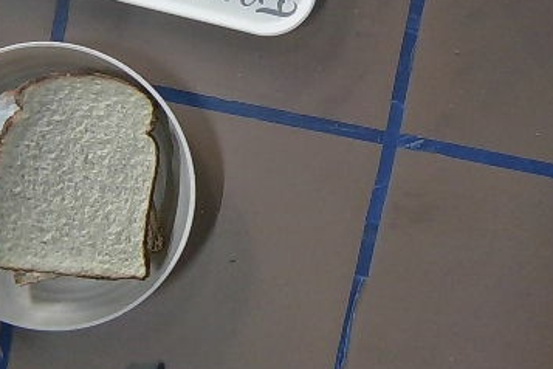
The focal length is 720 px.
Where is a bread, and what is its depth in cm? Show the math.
Position in the image: (68, 208)
Edge pixels: (66, 274), (76, 74)
Size in pixels = √((76 - 66)² + (274 - 74)²) = 200 px
Actual size ≈ 13.5 cm
Distance = focal length × actual size / size in pixels = 720 × 13.5 / 200 = 48.6 cm
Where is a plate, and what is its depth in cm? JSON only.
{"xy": [58, 304], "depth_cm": 51.4}
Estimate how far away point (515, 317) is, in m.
0.52
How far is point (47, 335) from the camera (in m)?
0.52
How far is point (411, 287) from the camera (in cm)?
51.8
